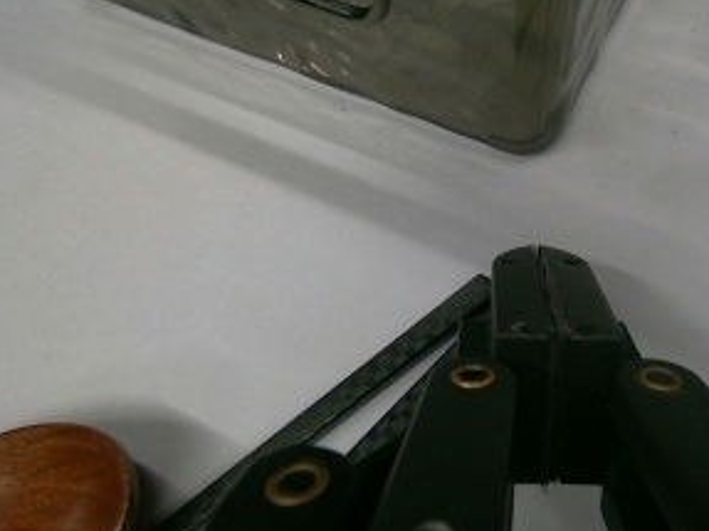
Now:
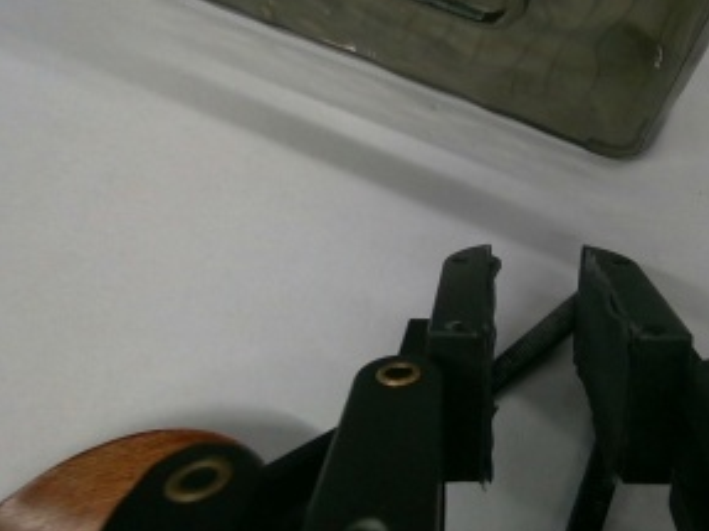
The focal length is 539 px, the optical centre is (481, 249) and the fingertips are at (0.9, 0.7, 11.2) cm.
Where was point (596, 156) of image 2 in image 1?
[498, 152]
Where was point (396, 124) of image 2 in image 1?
[306, 126]
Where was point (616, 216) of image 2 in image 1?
[516, 211]
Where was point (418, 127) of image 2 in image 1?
[327, 127]
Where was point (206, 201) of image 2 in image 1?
[118, 203]
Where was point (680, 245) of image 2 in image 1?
[579, 240]
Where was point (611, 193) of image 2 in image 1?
[512, 189]
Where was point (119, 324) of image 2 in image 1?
[24, 323]
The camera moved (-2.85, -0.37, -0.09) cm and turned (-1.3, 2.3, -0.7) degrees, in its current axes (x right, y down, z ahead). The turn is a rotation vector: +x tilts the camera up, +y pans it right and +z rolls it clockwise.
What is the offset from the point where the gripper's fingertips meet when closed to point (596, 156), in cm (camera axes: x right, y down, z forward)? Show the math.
Match in image 1: (498, 152)
Lens distortion: small
Corrected for the turn = (498, 152) rotated by (1.3, -2.3, 0.7) degrees = (478, 139)
Shift in x = 478 - 596 = -118 px
Pixels from centre = 478 - 481 = -3 px
Depth = (focal length * move right - pixels from centre * move ahead) / shift = (539 * (-2.85) - (-3) * (-0.09)) / (-118) = (-1536.15 - 0.27) / (-118) = -1536.42 / (-118) = 13.0 cm
Right of the camera = (x - centre x) * depth / focal length = (596 - 481) * 13.0 / 539 = 2.8 cm
Down from the camera = (y - centre y) * depth / focal length = (156 - 249) * 13.0 / 539 = -2.2 cm
Offset = (right, down, depth) - fingertips = (2.8, -2.2, 13.0) - (0.9, 0.7, 11.2) = (1.9, -2.9, 1.8) cm
If I closed now, would that point be between the fingertips? no
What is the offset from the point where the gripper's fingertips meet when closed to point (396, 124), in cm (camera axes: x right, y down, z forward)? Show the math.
Match in image 1: (306, 126)
Lens distortion: small
Corrected for the turn = (306, 126) rotated by (1.3, -2.3, 0.7) degrees = (282, 109)
Shift in x = 282 - 396 = -114 px
Pixels from centre = 282 - 481 = -199 px
Depth = (focal length * move right - pixels from centre * move ahead) / shift = (539 * (-2.85) - (-199) * (-0.09)) / (-114) = (-1536.15 - 17.91) / (-114) = -1554.06 / (-114) = 13.6 cm
Right of the camera = (x - centre x) * depth / focal length = (396 - 481) * 13.6 / 539 = -2.1 cm
Down from the camera = (y - centre y) * depth / focal length = (124 - 249) * 13.6 / 539 = -3.2 cm
Offset = (right, down, depth) - fingertips = (-2.1, -3.2, 13.6) - (0.9, 0.7, 11.2) = (-3.0, -3.9, 2.4) cm
If I closed now, would that point be between the fingertips? no
